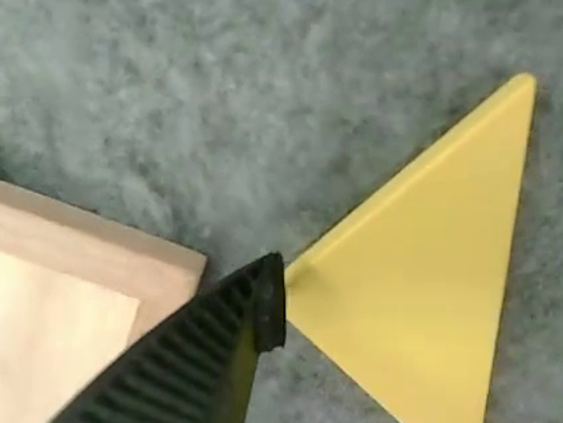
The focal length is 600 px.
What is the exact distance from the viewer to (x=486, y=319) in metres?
0.131

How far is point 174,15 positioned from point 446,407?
0.343 ft

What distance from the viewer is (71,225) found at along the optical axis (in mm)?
126

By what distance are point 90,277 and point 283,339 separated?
42mm

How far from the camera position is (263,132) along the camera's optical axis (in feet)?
0.409

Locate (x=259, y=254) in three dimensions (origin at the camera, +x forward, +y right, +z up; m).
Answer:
(0.134, -0.005, -0.010)

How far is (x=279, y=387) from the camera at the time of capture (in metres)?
0.147

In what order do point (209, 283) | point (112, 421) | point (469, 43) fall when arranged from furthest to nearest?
point (209, 283) > point (469, 43) > point (112, 421)

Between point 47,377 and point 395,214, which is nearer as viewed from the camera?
point 395,214

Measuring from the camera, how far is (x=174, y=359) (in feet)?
0.321

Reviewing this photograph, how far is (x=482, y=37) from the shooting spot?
0.115 meters

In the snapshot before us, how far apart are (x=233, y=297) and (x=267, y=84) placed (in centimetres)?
4.3

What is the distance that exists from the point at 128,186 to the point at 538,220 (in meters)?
0.088

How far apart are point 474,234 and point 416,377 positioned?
1.43 inches

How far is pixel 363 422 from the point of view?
0.494ft

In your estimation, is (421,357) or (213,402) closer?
(213,402)

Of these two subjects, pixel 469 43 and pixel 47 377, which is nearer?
pixel 469 43

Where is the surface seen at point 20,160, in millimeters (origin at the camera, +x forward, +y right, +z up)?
(131, -55, 11)

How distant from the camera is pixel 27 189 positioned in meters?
0.133

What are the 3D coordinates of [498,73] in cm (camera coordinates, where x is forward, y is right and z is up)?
(11.7, 4.3, 2.7)

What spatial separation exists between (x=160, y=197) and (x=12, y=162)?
0.032m

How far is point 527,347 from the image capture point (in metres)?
0.139

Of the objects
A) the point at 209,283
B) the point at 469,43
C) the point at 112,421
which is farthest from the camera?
the point at 209,283
